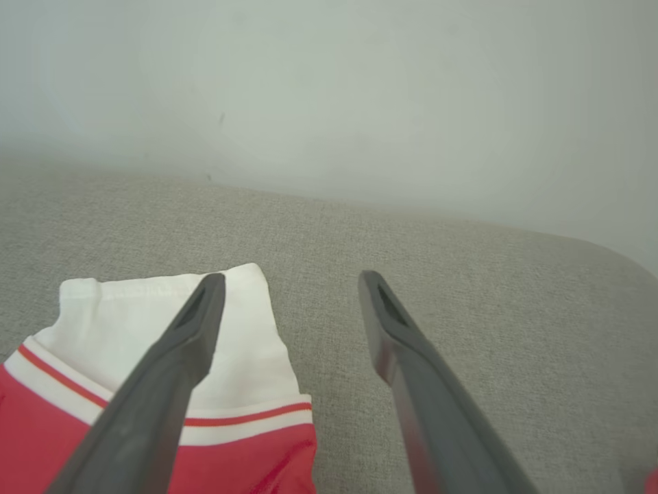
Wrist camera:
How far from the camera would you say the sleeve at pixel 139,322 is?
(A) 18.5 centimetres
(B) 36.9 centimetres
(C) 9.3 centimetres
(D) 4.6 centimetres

A

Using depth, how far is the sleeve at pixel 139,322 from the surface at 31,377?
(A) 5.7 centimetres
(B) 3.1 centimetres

A

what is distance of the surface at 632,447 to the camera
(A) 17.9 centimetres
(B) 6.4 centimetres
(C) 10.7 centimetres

A

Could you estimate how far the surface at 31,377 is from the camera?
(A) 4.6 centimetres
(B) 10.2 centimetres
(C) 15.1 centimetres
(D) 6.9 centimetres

C

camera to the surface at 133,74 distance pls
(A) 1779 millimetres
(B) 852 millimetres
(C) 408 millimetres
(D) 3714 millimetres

C

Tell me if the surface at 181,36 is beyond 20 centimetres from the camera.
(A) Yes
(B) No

A

